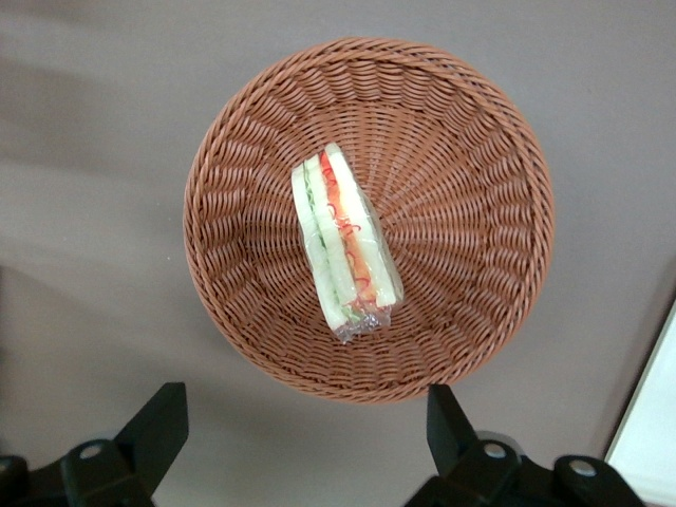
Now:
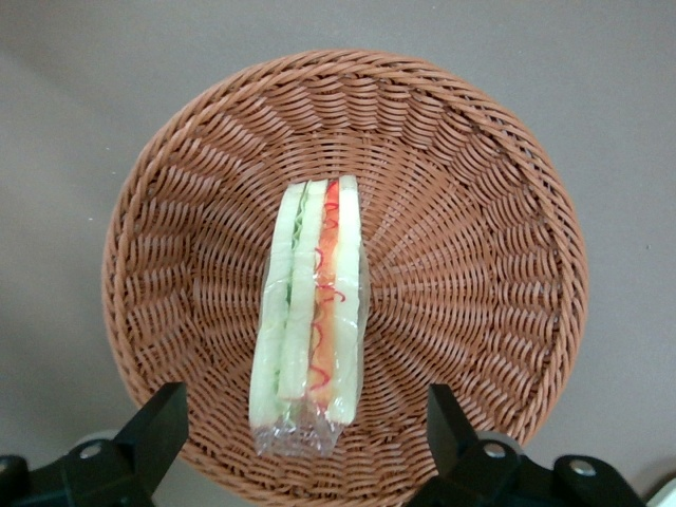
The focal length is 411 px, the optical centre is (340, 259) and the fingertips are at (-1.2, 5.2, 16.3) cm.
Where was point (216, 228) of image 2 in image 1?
[256, 225]
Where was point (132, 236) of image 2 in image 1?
[203, 252]
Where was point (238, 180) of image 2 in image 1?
[255, 183]
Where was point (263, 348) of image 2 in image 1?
[319, 280]
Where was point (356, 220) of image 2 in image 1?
[349, 173]
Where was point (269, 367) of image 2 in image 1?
[328, 290]
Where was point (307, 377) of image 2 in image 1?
[355, 285]
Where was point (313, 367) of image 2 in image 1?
[356, 278]
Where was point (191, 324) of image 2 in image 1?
[269, 301]
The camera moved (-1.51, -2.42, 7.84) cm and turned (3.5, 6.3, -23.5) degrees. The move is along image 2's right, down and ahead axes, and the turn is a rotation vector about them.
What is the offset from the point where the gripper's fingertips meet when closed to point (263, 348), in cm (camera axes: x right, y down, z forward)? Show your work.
In image 1: (319, 280)
Lens distortion: small
Corrected for the turn = (319, 280) rotated by (-3.5, -6.3, 23.5) degrees = (262, 285)
Parallax in y = 285 - 348 = -63 px
Pixels from centre = 285 - 259 = 26 px
Depth = (focal length · move down - pixels from centre · move ahead) / parallax = (411 · (-2.42) - 26 · 7.84) / (-63) = (-994.62 - 203.84) / (-63) = -1198.46 / (-63) = 19.0 cm
Right of the camera = (x - centre x) · depth / focal length = (263 - 340) · 19.0 / 411 = -3.6 cm
Down from the camera = (y - centre y) · depth / focal length = (348 - 259) · 19.0 / 411 = 4.1 cm
From the fingertips = (right, down, depth) - fingertips = (-3.6, 4.1, 19.0) - (-1.2, 5.2, 16.3) = (-2.4, -1.1, 2.7) cm
Between the fingers? no
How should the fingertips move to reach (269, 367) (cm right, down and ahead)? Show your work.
In image 1: (328, 290)
Lens distortion: small
Corrected for the turn = (328, 290) rotated by (-3.5, -6.3, 23.5) degrees = (267, 298)
Parallax in y = 298 - 367 = -69 px
Pixels from centre = 298 - 259 = 39 px
Depth = (focal length · move down - pixels from centre · move ahead) / parallax = (411 · (-2.42) - 39 · 7.84) / (-69) = (-994.62 - 305.76) / (-69) = -1300.38 / (-69) = 18.8 cm
Right of the camera = (x - centre x) · depth / focal length = (269 - 340) · 18.8 / 411 = -3.2 cm
Down from the camera = (y - centre y) · depth / focal length = (367 - 259) · 18.8 / 411 = 4.9 cm
From the fingertips = (right, down, depth) - fingertips = (-3.2, 4.9, 18.8) - (-1.2, 5.2, 16.3) = (-2.0, -0.3, 2.5) cm
Between the fingers? no
